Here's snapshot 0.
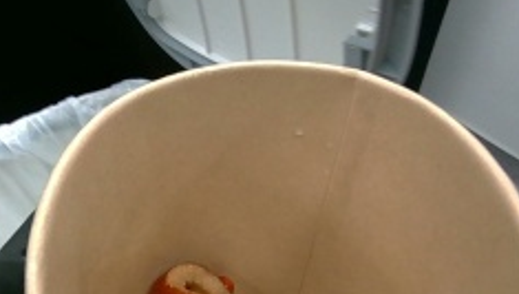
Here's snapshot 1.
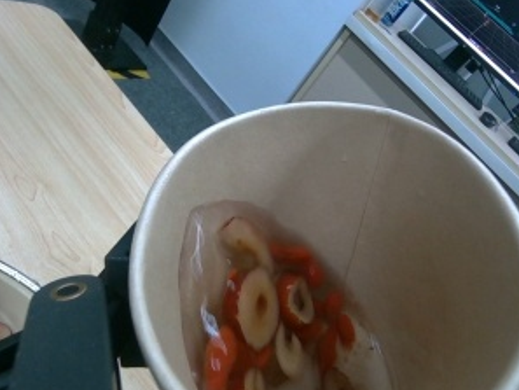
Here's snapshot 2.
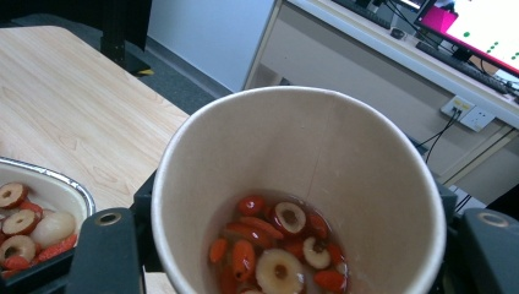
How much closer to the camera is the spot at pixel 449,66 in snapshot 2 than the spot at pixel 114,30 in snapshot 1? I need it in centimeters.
36.0cm
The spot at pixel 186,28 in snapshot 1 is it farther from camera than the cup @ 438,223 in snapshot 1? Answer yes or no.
Yes
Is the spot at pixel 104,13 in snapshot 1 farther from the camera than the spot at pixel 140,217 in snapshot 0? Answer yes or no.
Yes
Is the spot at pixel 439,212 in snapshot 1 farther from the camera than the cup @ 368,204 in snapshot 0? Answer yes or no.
No
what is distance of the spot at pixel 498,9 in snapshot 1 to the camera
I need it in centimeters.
140.2cm
